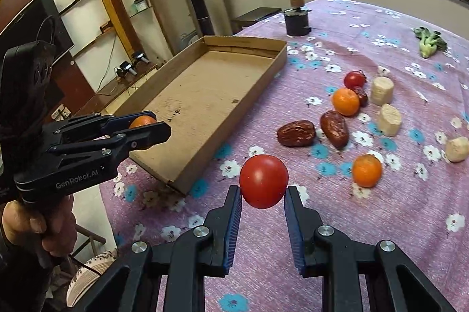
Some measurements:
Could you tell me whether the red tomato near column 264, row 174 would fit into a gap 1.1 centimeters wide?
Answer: no
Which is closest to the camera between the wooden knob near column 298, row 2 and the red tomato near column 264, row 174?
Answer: red tomato
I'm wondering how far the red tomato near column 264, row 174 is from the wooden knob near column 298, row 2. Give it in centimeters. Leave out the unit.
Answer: 44.2
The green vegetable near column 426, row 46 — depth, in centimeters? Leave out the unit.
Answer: 31.6
